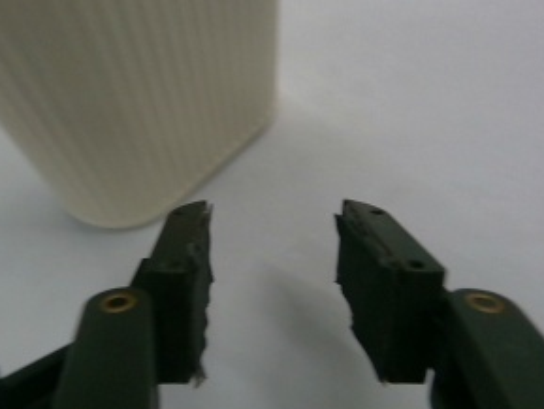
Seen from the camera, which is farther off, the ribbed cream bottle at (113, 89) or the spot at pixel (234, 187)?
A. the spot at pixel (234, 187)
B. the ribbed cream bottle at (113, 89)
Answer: A.
